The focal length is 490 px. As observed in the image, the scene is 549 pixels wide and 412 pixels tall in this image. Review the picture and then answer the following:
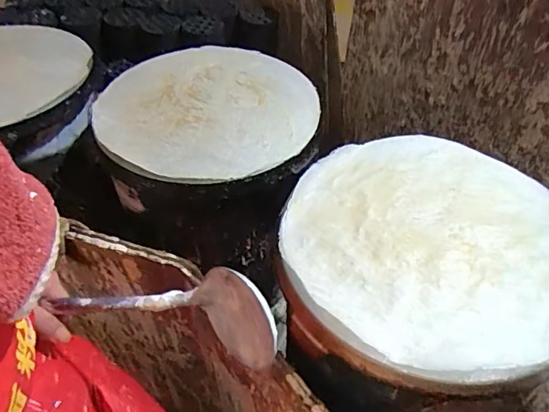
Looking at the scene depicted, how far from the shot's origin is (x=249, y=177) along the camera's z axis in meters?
0.734

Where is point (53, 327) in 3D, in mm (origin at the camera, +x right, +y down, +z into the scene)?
(-199, 110, 438)

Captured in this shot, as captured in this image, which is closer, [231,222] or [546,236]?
[546,236]

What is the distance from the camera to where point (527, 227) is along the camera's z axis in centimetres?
63.1

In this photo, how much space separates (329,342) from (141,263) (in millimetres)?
331

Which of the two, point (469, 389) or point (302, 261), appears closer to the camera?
point (469, 389)

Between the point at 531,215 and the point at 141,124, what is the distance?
60.0 cm

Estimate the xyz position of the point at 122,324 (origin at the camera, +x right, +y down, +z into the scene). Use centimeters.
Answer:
(-31.1, 24.2, 99.6)

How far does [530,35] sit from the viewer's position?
34.24 inches

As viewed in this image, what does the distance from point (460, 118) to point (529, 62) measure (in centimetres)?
23.9

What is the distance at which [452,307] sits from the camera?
54.8 cm

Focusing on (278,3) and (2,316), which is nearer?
(2,316)

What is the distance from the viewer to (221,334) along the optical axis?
1.500 feet

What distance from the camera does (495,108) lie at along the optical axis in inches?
38.83

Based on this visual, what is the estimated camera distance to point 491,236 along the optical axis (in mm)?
618

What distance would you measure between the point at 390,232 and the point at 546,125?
462mm

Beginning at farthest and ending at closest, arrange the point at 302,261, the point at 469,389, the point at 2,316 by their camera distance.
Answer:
the point at 302,261, the point at 469,389, the point at 2,316

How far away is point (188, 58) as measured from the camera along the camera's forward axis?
937 mm

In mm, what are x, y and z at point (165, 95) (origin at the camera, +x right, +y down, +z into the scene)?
(-190, -193, 848)

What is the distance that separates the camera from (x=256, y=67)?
0.934 meters

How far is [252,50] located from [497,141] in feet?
1.772

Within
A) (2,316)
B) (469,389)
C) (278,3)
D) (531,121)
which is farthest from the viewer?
(278,3)

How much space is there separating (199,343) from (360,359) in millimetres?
433
